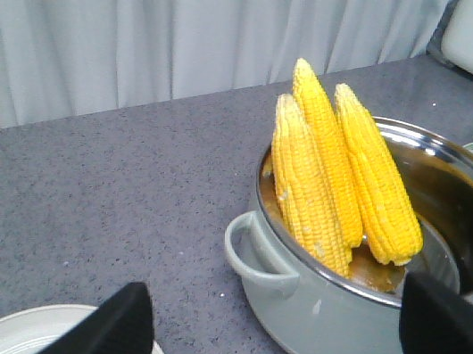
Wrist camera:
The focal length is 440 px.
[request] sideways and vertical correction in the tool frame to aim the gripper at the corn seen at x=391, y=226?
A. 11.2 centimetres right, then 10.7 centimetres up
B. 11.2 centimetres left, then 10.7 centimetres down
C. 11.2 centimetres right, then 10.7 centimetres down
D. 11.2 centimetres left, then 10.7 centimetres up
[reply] C
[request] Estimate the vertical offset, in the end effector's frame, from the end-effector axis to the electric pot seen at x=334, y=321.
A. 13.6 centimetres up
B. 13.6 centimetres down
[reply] B
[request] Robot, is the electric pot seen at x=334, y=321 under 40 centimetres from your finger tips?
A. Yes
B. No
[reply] A
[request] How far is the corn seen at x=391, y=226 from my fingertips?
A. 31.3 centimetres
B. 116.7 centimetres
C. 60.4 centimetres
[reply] A
